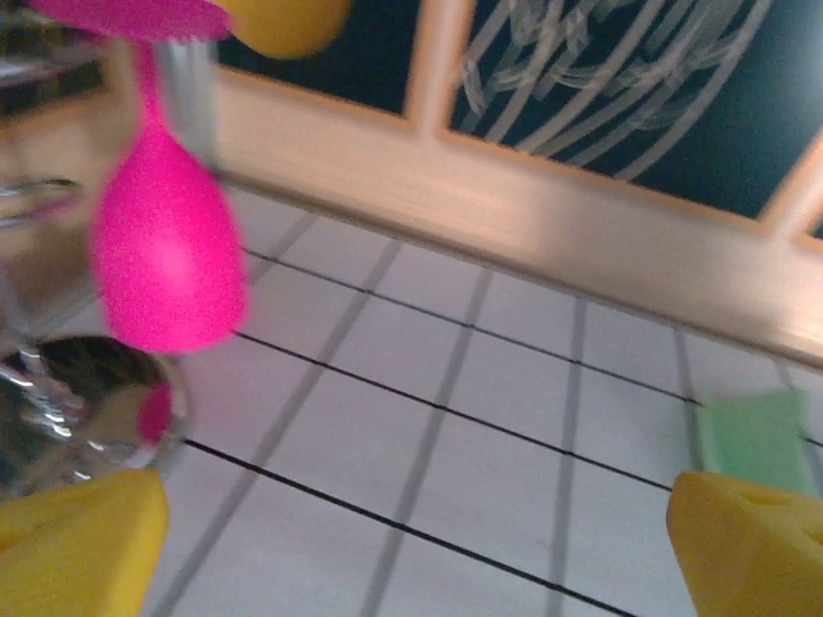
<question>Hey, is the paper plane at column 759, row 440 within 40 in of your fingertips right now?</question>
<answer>yes</answer>
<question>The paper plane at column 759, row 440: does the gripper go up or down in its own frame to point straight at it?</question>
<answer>down</answer>
